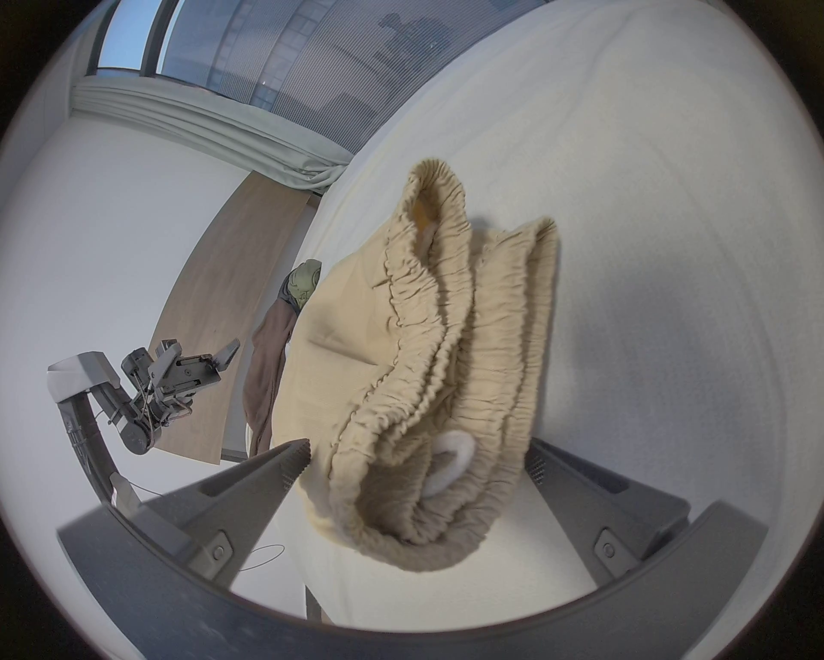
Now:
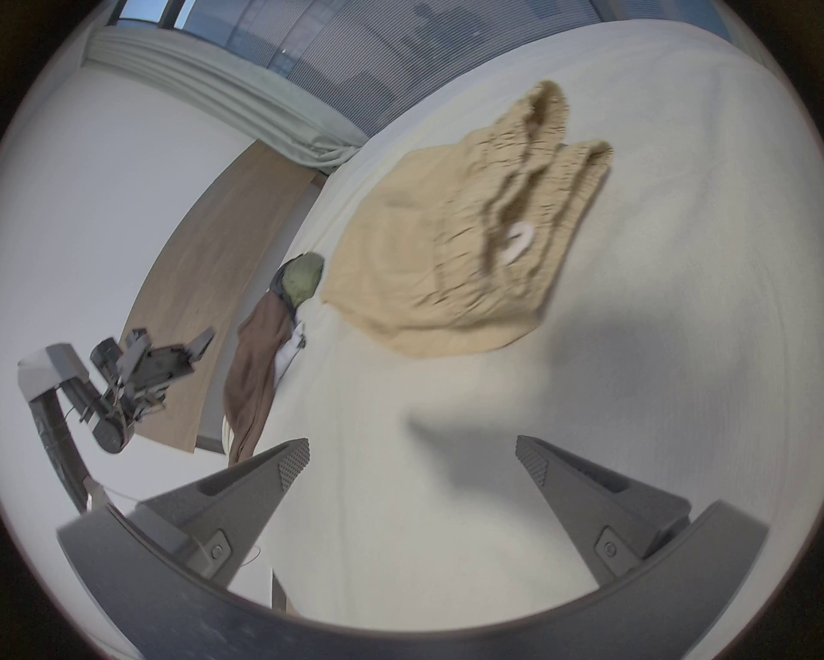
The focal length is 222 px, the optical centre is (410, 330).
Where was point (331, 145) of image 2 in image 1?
[320, 167]
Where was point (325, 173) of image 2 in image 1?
[318, 193]
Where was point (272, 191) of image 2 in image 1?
[272, 215]
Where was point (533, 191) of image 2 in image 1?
moved
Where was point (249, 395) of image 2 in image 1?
[265, 391]
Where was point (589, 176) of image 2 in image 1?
moved
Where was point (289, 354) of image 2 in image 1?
[296, 345]
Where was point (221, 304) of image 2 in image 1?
[236, 322]
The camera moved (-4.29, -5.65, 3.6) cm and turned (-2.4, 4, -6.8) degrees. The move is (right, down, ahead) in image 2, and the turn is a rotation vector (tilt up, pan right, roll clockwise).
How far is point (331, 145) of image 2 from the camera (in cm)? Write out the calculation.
Same point in image 1: (320, 167)
Lens distortion: too large to triangulate
Depth: about 88.3 cm
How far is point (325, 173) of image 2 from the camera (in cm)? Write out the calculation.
Same point in image 1: (318, 193)
Lens distortion: too large to triangulate
Depth: about 103.3 cm
